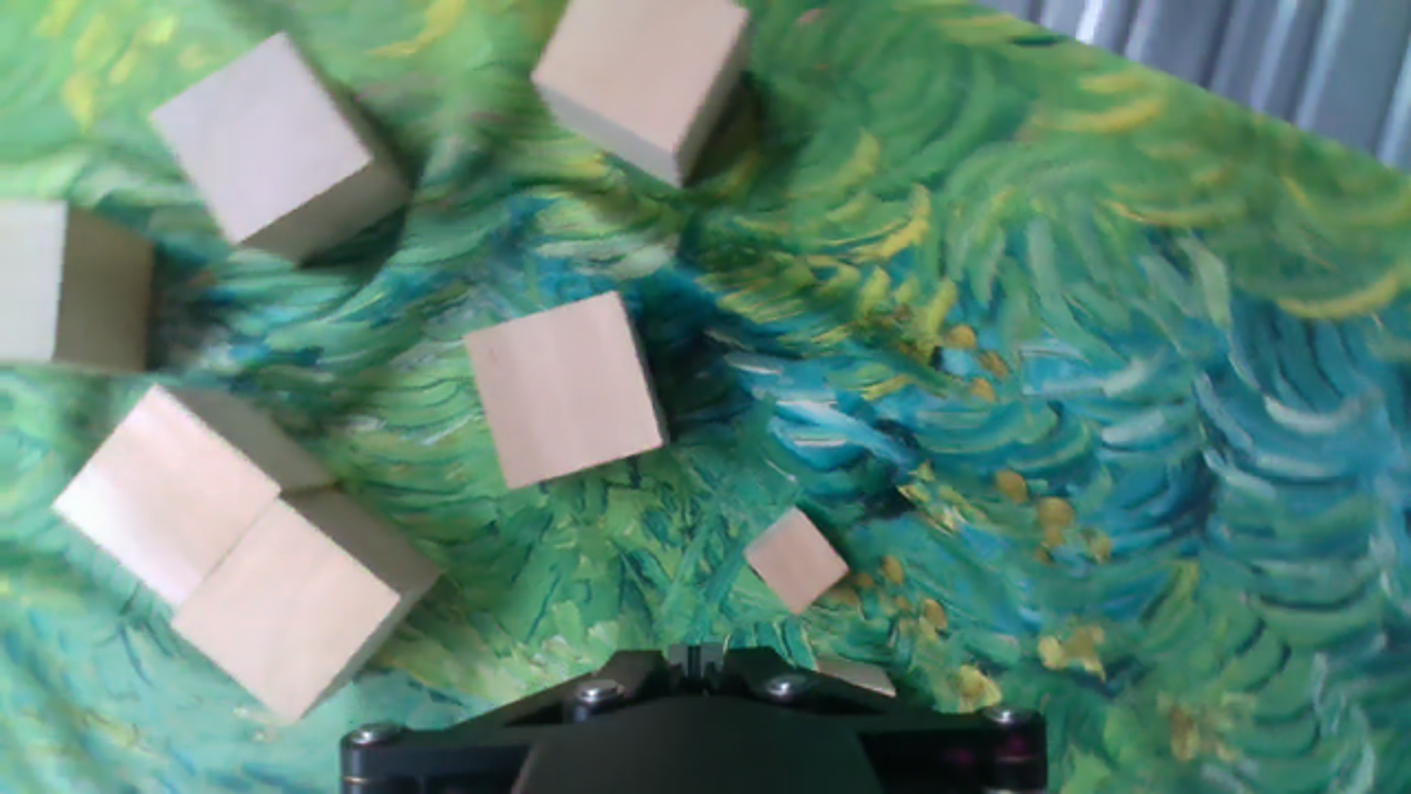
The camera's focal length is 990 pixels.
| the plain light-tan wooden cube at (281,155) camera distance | 0.356m |
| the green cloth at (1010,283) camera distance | 0.416m |
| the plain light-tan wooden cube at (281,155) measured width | 0.062m |
